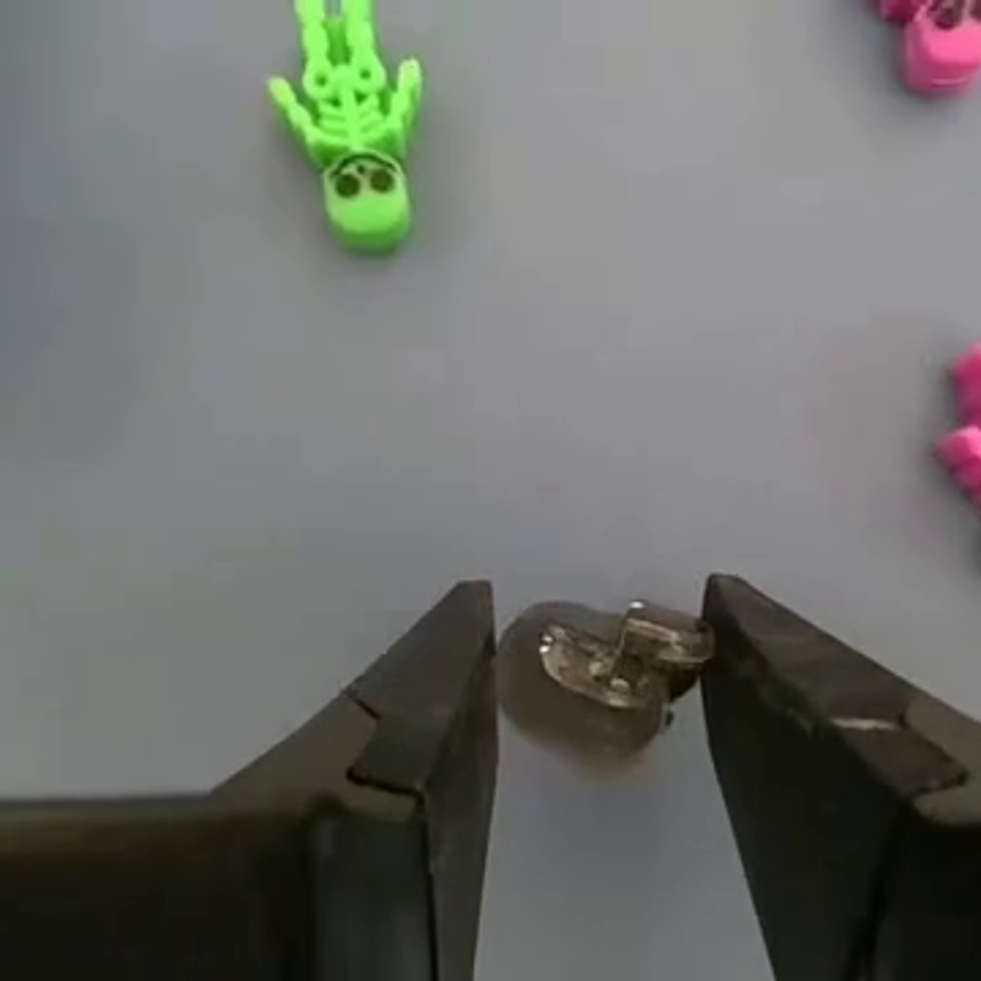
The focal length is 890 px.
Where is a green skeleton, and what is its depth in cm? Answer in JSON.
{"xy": [358, 123], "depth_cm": 12.0}
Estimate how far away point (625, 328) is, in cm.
12.9
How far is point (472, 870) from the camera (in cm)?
8.2
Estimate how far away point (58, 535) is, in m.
0.12
